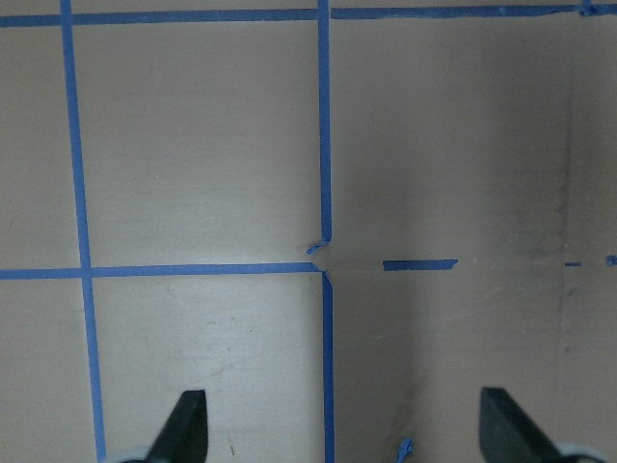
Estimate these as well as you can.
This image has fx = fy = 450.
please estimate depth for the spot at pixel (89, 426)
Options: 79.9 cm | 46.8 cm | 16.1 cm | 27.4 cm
46.8 cm
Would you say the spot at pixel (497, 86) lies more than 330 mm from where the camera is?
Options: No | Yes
Yes
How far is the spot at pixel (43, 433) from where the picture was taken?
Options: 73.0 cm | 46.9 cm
46.9 cm
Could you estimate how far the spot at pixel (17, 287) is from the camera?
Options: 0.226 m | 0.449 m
0.449 m
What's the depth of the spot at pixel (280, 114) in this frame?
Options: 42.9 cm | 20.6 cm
42.9 cm
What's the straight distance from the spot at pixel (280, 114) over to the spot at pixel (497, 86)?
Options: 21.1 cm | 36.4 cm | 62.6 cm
21.1 cm
